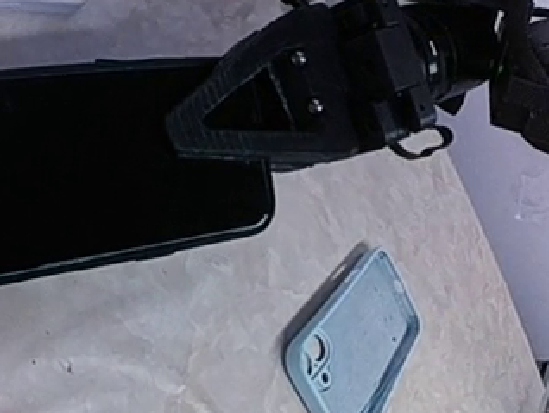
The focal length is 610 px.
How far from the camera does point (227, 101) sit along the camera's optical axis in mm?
240

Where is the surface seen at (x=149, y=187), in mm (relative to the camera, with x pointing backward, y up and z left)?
(-227, 7, 47)

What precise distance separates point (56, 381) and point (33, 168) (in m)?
0.084

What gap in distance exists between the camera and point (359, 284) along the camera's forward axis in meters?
0.415

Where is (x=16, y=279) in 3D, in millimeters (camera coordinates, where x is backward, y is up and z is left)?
(-196, -25, 88)

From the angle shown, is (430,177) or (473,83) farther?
(430,177)

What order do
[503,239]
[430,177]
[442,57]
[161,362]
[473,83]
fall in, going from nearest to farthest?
[161,362]
[442,57]
[473,83]
[430,177]
[503,239]

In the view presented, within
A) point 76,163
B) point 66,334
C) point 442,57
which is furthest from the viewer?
point 442,57

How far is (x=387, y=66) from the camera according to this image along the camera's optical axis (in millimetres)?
240

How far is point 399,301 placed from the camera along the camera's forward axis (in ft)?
1.471

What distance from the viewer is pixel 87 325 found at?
0.244 metres

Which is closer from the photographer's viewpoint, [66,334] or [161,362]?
[66,334]

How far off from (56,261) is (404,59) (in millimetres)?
158

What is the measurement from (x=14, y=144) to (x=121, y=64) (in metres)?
0.054

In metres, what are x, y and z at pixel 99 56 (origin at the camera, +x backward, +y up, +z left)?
(-0.311, 0.081, 0.093)

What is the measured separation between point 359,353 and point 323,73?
0.676 ft

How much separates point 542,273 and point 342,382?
474mm

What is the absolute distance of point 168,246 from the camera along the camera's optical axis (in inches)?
8.99

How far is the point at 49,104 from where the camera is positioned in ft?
0.687

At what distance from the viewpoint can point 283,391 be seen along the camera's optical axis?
322 mm

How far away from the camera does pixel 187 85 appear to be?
24.2 centimetres

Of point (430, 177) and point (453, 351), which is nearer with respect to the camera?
point (453, 351)
